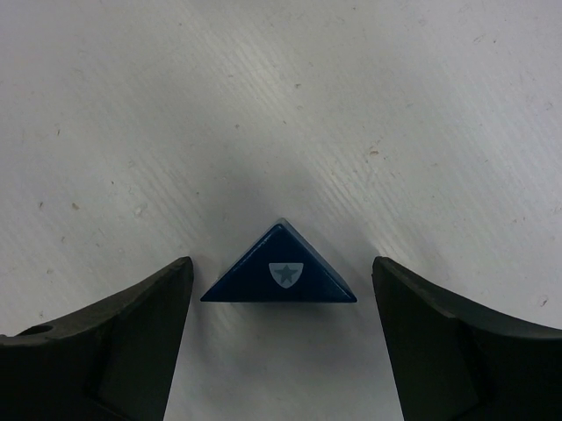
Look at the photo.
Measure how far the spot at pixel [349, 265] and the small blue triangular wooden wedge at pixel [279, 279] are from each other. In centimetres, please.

4.1 cm

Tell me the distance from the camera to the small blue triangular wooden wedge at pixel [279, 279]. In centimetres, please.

12.2 cm

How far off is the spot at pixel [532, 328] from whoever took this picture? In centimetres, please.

7.0 cm

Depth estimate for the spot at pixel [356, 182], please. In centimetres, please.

14.9 cm

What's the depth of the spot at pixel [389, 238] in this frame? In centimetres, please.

15.0 cm

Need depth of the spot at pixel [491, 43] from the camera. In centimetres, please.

14.5 cm

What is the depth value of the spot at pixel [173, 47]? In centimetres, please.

14.7 cm

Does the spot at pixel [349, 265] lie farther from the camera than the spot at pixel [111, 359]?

yes

